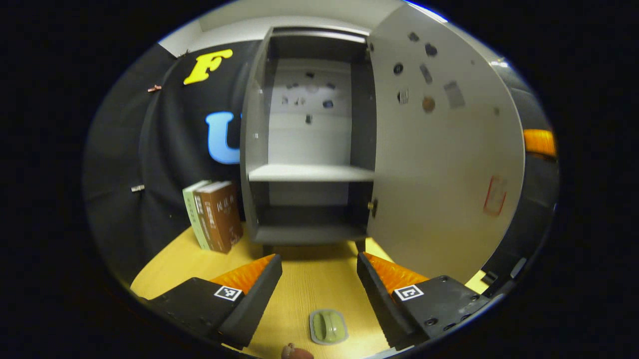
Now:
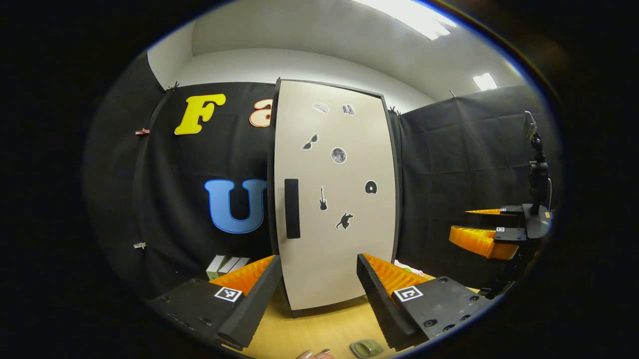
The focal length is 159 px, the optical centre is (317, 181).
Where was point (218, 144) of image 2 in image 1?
[222, 85]
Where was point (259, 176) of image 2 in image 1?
hidden
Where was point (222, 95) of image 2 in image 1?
[230, 50]
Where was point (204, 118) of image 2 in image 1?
[212, 69]
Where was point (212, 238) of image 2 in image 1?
[205, 168]
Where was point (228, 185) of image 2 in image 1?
[227, 117]
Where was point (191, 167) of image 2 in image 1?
[195, 107]
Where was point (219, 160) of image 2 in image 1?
[221, 98]
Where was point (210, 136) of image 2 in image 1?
[215, 82]
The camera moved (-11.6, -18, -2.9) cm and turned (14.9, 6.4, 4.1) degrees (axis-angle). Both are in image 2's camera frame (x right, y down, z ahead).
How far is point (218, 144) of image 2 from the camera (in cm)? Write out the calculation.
Same point in image 1: (222, 85)
Lens distortion: too large to triangulate
Depth ≈ 72.4 cm
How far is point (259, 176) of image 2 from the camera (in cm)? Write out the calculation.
Same point in image 1: hidden, so can't triangulate
Depth ≈ 81.9 cm
